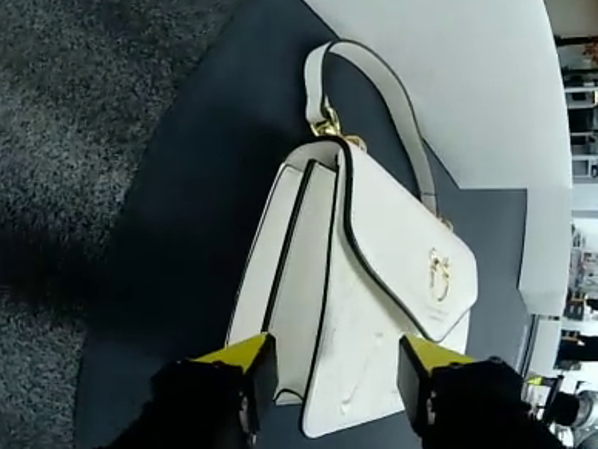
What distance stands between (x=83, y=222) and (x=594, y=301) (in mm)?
5636

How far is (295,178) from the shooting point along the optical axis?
17.0 centimetres

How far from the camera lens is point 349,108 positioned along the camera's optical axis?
0.227 m

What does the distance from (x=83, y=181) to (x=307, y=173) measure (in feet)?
0.329

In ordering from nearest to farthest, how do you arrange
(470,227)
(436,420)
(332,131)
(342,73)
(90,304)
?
(436,420) → (90,304) → (332,131) → (342,73) → (470,227)

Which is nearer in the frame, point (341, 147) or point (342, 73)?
point (341, 147)

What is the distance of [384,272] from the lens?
0.476 feet

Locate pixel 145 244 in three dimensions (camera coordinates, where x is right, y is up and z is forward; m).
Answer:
(-0.069, -0.009, 0.136)

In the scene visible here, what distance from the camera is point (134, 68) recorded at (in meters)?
0.126

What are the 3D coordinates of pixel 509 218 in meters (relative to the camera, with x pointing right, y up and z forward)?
(0.453, 0.014, 0.602)

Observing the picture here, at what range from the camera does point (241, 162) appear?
0.556ft

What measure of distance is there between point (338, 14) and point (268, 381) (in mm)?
217

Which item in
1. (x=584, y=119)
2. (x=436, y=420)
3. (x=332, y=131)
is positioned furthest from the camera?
(x=584, y=119)

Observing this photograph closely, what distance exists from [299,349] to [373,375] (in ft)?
0.151

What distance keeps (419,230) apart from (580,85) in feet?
10.812

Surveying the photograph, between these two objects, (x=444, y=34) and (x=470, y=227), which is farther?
(x=470, y=227)

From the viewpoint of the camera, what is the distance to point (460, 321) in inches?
9.07

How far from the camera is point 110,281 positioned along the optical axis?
0.407 ft

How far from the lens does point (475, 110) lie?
22.6cm

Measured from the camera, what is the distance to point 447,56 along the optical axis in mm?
187

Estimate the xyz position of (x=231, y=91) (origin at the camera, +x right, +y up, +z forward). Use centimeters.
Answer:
(-3.7, 7.1, 16.3)

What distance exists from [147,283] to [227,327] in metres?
0.050

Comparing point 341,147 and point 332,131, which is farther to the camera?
point 332,131
